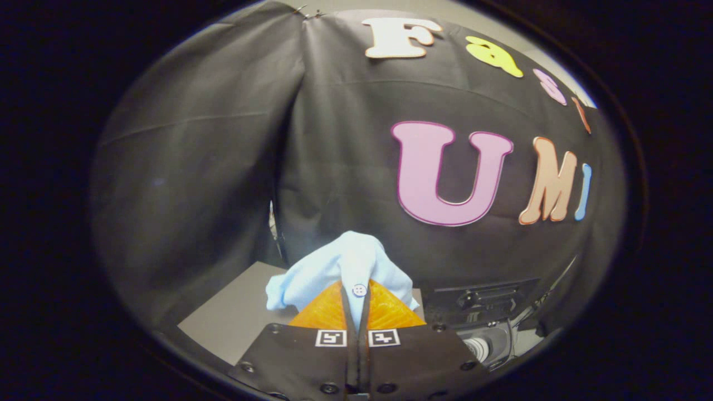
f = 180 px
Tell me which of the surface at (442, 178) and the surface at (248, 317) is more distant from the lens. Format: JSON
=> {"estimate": "surface at (442, 178)"}
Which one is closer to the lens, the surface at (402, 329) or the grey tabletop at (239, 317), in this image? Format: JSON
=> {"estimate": "surface at (402, 329)"}
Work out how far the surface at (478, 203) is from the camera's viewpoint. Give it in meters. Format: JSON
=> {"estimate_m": 0.419}
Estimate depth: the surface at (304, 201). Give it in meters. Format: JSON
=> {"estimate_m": 0.500}
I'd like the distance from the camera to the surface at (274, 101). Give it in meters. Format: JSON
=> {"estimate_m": 0.323}
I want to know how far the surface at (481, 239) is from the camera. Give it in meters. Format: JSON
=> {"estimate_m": 0.450}
